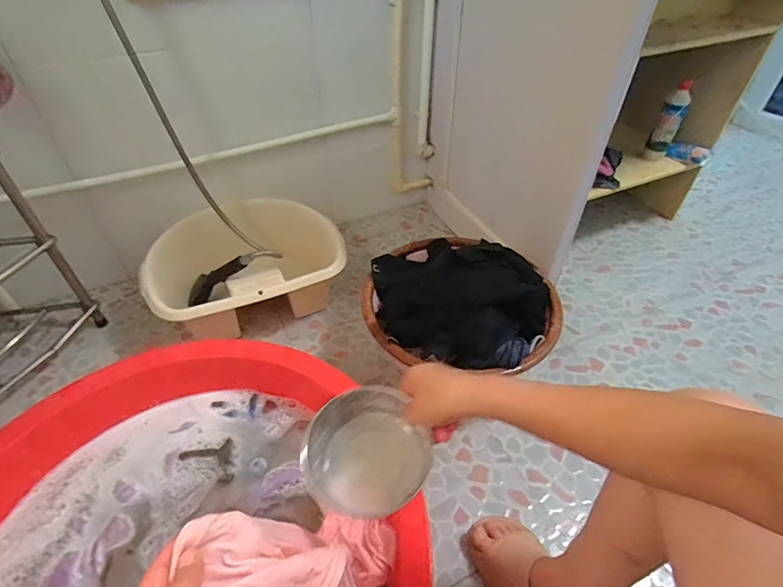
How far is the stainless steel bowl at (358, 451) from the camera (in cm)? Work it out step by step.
Endpoints: (300, 452), (433, 452)
Real size ≈ 14.7 cm
Apparent size = 433 − 300 = 133 px
Focal length ≈ 430 px
Depth = focal length × real size / apparent size = 430 × 14.7 / 133 = 47.5 cm
